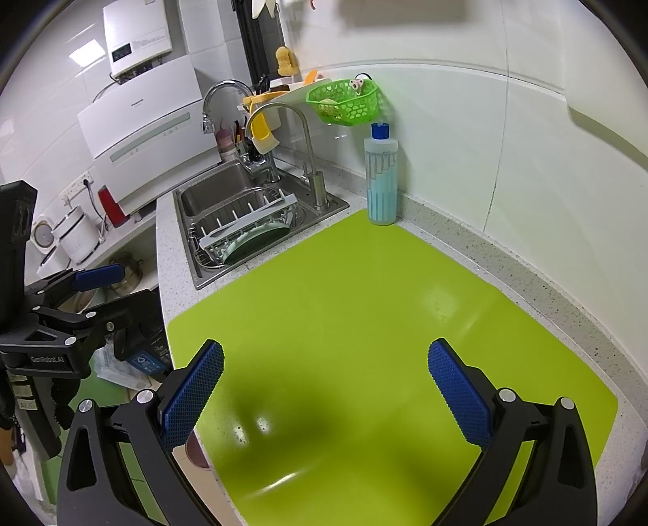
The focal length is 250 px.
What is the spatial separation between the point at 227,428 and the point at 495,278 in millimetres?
486

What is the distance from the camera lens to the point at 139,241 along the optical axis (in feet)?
3.92

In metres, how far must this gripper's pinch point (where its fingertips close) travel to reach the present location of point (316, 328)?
0.24

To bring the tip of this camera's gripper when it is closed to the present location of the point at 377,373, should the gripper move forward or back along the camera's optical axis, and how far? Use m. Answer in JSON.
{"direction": "forward", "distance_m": 0.175}

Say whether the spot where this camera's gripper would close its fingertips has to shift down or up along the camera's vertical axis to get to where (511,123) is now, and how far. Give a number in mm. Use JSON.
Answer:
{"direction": "up", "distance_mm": 240}

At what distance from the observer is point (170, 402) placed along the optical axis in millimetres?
65

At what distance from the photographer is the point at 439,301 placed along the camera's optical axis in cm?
36.3

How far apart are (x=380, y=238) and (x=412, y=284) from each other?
0.13 metres

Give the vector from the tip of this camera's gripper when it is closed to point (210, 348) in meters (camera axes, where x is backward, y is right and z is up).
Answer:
(0.033, -0.051, 0.005)

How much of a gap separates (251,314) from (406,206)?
0.37 meters

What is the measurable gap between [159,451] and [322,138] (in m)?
0.72

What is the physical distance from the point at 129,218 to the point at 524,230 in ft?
5.03

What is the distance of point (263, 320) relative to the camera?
389 millimetres

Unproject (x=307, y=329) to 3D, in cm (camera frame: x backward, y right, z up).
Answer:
(-36.5, -3.0, -8.3)

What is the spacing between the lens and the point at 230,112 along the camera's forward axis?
100.6 centimetres

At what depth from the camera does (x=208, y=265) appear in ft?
1.69

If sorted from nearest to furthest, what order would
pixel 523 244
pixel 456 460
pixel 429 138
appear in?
pixel 456 460 → pixel 523 244 → pixel 429 138

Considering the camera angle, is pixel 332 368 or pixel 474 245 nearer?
pixel 332 368

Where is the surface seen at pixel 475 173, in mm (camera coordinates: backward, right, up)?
(-322, 234, 160)

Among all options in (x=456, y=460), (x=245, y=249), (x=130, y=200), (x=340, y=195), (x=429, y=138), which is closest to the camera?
(x=456, y=460)

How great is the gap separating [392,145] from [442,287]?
0.860 ft

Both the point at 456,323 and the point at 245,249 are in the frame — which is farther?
the point at 245,249

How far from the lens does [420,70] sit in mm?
278

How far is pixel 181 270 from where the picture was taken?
1.687ft

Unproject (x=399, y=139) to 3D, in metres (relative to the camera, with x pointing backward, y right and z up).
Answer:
(-0.415, 0.137, 0.259)

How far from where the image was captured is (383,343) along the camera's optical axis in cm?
33.3

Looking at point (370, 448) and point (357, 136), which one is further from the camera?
point (357, 136)
